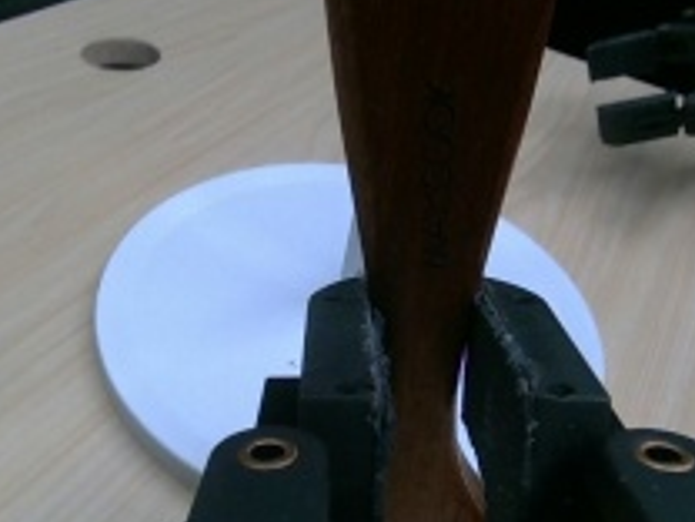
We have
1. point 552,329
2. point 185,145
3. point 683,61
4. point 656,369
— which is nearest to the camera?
point 552,329

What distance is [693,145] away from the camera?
1.604 feet

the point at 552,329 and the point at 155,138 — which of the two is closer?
the point at 552,329

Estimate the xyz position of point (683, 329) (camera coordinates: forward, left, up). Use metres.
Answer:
(0.337, -0.158, -0.032)

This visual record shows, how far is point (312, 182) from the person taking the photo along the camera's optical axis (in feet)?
1.20

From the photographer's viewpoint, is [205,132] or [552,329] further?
[205,132]

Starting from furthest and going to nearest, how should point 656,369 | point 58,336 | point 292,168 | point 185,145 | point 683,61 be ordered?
point 683,61
point 185,145
point 292,168
point 656,369
point 58,336

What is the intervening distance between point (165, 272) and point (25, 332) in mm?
58

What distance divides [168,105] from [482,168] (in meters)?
0.38

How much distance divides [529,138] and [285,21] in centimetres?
21.2

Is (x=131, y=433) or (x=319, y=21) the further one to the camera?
(x=319, y=21)

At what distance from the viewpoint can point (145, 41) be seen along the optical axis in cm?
49.3

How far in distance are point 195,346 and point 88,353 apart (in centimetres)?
4.2

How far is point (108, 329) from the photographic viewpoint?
268 millimetres

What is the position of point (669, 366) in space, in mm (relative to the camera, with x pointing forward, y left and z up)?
(317, -143, -47)

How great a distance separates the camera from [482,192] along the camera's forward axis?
8.6cm

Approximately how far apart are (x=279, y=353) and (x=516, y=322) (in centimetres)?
19.1

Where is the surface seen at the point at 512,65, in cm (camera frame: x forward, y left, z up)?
(7.7, -1.7, 2.1)

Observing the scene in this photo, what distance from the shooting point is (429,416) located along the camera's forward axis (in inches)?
3.99

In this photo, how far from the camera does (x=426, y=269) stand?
9.2cm

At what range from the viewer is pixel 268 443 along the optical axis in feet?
0.23

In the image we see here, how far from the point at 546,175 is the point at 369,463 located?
38.0 cm

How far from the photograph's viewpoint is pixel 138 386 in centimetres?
25.0
